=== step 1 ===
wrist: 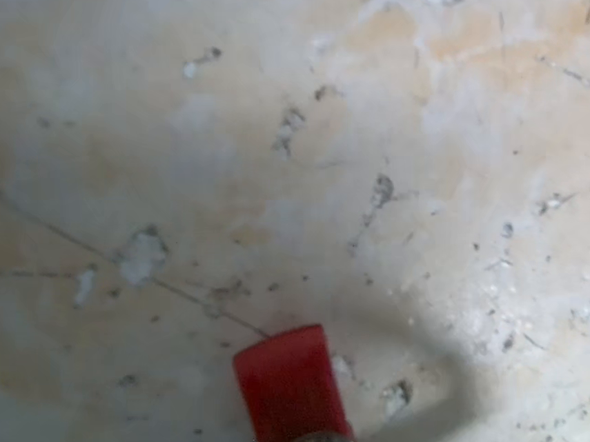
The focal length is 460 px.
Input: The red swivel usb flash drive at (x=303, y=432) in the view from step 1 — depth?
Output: approximately 3.7 inches
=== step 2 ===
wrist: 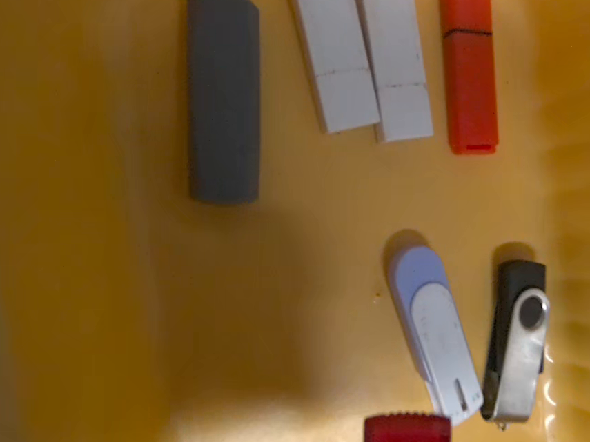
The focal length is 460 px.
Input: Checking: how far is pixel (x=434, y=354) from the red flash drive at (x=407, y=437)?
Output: approximately 3.0 inches
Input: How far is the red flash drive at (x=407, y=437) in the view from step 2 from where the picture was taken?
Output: approximately 3.1 inches
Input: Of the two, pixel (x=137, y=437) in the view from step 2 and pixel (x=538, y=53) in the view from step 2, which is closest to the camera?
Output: pixel (x=137, y=437) in the view from step 2
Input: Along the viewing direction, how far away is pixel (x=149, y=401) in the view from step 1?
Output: approximately 3.9 inches
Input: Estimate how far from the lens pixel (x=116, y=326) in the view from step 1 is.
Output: approximately 3.8 inches
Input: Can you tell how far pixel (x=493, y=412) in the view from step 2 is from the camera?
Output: approximately 6.1 inches
